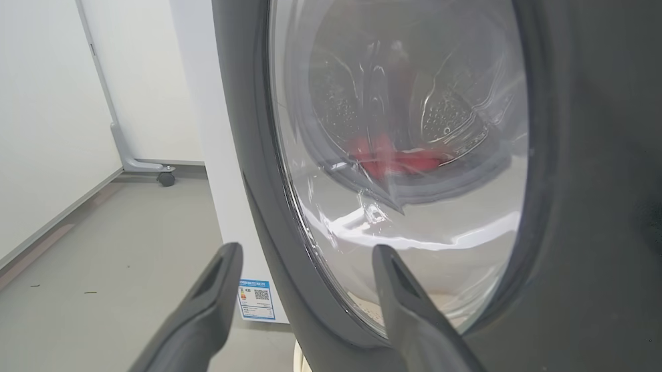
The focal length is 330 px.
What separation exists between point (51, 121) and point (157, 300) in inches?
26.67

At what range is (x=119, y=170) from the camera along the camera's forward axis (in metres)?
1.189

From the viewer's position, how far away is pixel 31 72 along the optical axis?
83.9cm

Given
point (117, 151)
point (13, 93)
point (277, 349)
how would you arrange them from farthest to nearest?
point (117, 151), point (13, 93), point (277, 349)

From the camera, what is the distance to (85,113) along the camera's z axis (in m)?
1.026

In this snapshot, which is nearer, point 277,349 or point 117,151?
point 277,349

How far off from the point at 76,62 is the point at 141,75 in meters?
0.190

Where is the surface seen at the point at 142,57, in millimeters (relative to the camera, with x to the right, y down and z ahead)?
(-594, -405, 1010)

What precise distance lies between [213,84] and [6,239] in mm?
903

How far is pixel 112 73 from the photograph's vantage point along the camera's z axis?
40.91 inches

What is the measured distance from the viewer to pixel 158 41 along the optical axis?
3.227 feet

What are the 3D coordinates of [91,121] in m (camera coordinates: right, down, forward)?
(-0.798, -0.215, 1.053)

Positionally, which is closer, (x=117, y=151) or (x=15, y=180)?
(x=15, y=180)

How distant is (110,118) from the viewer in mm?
1121

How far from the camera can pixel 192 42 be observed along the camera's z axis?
1.220ft

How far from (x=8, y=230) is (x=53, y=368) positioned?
0.529m

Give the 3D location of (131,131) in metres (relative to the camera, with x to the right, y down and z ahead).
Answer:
(-0.713, -0.193, 1.142)

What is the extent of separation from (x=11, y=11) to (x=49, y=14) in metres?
0.111

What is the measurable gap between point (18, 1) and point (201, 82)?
2.763ft

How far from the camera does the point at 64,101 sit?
0.950m

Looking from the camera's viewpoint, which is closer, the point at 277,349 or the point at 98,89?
the point at 277,349

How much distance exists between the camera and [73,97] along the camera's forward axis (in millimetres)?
979

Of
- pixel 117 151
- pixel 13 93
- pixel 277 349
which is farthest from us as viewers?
pixel 117 151
